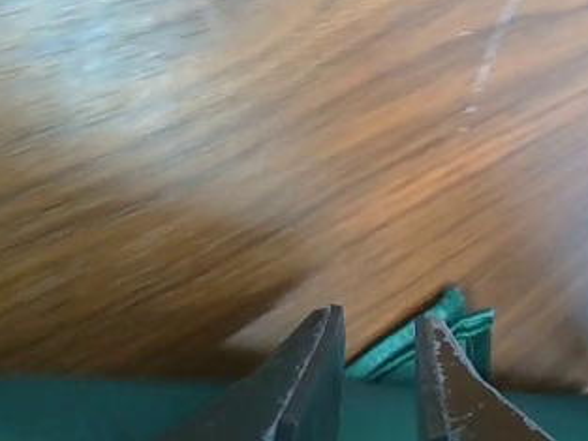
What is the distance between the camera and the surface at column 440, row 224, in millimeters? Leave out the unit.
187
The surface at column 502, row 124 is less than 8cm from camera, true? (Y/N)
N
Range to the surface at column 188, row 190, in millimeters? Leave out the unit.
135
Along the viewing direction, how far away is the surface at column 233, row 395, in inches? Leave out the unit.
4
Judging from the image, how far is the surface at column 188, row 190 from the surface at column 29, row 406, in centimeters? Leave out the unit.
4
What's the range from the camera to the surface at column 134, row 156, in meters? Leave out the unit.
0.13
